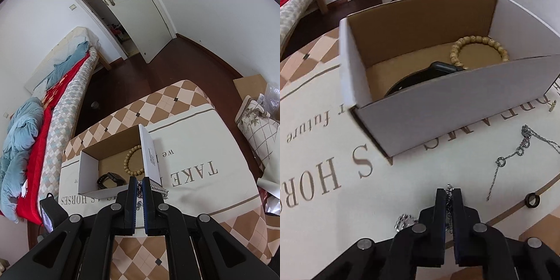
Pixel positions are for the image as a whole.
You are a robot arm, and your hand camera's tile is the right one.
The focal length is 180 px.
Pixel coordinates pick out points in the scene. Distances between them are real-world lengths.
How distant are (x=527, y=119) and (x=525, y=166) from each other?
5.0cm

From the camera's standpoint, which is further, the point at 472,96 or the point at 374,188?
the point at 374,188

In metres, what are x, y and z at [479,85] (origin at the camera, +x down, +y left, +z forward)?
(-0.034, -0.035, 0.099)

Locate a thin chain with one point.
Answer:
(449, 192)

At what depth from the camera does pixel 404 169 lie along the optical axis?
138 millimetres

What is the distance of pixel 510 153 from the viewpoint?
13.5 cm

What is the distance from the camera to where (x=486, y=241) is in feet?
0.198

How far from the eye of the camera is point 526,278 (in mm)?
42

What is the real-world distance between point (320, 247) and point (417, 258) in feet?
0.371

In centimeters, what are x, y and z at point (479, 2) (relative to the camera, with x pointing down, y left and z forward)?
(-16.7, -6.3, 15.4)

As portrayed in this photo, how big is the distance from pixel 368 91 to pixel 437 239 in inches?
5.32

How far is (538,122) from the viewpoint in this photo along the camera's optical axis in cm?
14.6

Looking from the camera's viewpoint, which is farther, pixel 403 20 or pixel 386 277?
pixel 403 20

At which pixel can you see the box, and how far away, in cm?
[463,113], 12.6 cm

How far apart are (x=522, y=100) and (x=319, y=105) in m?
0.217

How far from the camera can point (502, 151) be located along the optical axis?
137 mm

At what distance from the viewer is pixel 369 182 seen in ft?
0.447

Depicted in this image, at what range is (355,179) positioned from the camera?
0.452 feet

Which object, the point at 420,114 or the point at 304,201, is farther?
the point at 304,201
